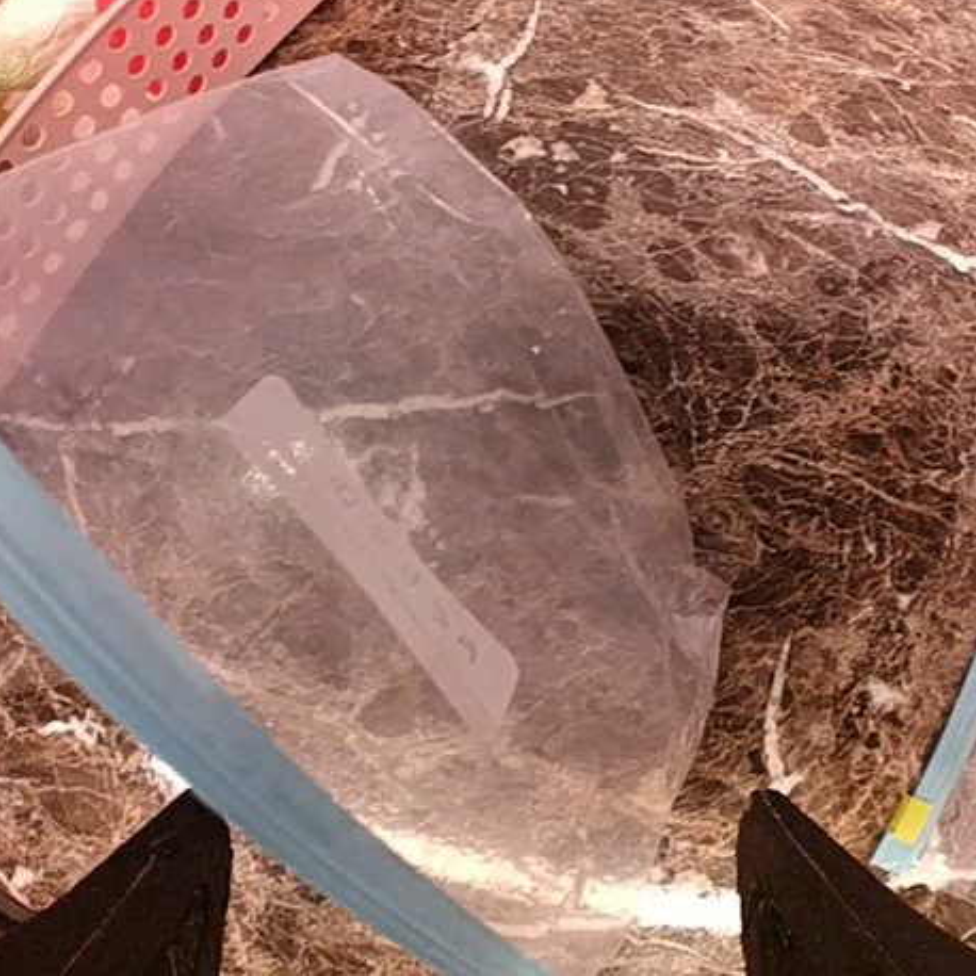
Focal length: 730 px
Compared with the jaws, is the pink basket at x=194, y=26 on the left or the right? -> left
Given the gripper's current pointing direction, how far ahead of the fingertips is the pink basket? -> 212 millimeters
